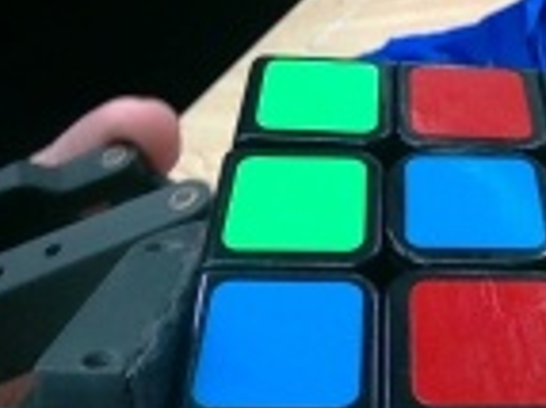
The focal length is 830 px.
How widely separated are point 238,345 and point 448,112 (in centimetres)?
3.6

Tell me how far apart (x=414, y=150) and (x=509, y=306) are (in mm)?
22

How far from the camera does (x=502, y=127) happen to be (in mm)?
89

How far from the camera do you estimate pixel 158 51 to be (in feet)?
3.972

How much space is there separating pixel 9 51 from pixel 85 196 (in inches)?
39.86

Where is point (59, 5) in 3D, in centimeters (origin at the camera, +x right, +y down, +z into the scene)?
(-27.1, -25.7, 113.5)

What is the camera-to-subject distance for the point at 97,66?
45.88 inches

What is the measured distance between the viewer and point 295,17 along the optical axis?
0.585 metres

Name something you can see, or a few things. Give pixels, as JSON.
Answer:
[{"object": "cube", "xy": [471, 204]}]

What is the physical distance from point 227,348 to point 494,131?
0.127 feet

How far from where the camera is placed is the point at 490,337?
71 millimetres

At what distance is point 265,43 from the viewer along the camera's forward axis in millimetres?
584

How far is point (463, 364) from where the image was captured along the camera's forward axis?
6.9 centimetres

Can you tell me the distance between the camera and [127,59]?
1.187 meters

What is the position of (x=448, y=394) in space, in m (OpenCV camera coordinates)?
(0.015, 0.016, 0.067)
